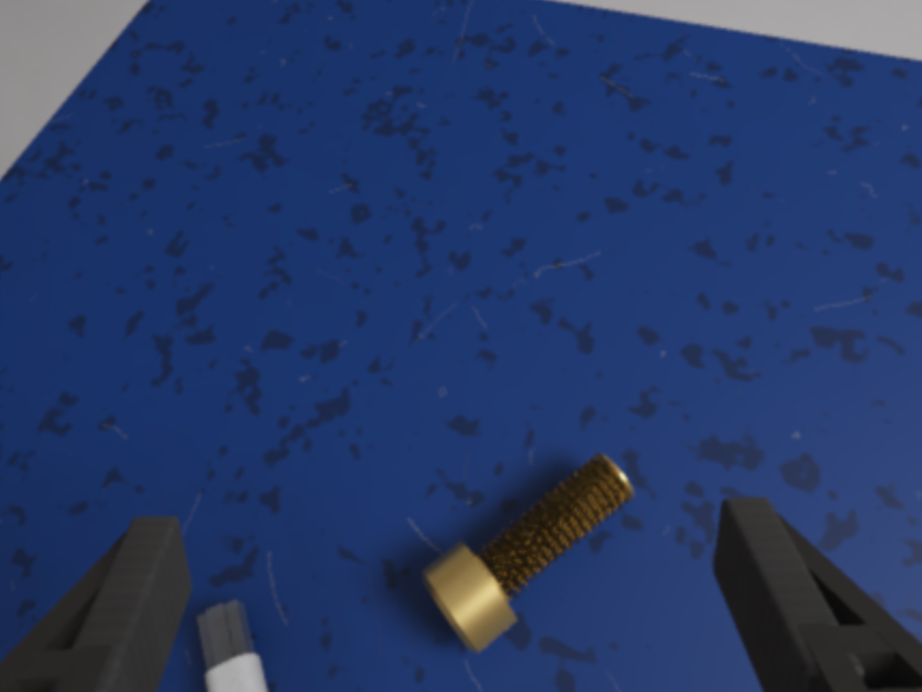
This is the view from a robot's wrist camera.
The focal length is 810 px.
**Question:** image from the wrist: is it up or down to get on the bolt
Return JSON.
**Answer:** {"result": "down"}

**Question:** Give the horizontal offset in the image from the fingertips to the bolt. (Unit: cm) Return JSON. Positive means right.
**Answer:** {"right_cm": 2.2}

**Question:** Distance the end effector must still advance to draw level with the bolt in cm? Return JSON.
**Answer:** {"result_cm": 8.4}

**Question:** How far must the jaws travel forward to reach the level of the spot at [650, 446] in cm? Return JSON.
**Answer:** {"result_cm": 11.8}

